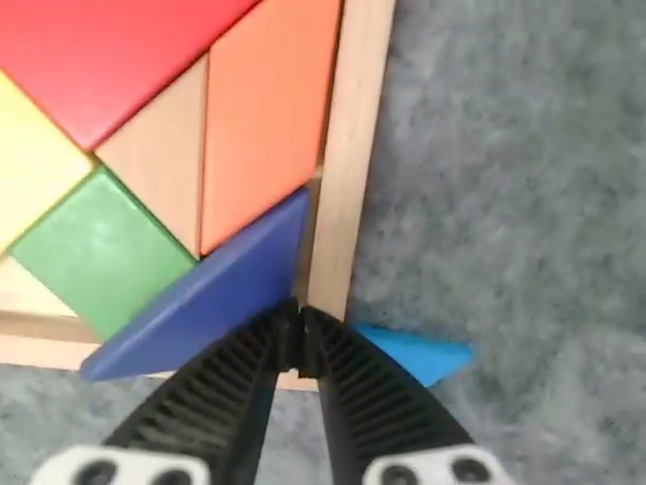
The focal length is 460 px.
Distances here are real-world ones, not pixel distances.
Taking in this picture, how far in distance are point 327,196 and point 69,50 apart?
6.3 cm

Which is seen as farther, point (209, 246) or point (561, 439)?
point (561, 439)

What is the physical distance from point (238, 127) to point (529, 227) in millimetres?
77

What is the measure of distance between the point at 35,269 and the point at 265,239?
60mm

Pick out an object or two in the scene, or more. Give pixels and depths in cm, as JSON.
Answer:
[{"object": "light blue triangle", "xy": [418, 355], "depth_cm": 12.5}, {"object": "red triangle", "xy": [121, 52], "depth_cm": 9.7}, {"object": "dark blue triangle", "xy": [202, 302], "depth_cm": 10.8}, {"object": "grey counter", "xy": [504, 202], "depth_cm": 11.7}, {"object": "square wooden tray", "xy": [351, 121], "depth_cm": 10.1}]

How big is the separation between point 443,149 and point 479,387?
0.240 ft

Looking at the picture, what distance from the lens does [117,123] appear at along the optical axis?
0.336ft

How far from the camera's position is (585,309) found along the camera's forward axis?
12.7cm

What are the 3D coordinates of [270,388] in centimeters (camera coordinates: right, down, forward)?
(-1.1, 3.5, 10.6)

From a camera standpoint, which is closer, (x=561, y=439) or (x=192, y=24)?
(x=192, y=24)

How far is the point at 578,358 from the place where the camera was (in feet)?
0.435

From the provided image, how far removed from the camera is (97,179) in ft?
0.351

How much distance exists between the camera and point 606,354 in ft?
0.433

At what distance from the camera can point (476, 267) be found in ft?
0.405

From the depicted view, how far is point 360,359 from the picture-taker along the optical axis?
4.03 inches

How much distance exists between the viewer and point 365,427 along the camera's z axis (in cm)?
8.5

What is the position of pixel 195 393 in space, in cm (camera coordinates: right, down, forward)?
(-2.4, 3.1, 9.0)

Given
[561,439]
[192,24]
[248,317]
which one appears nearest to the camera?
[192,24]
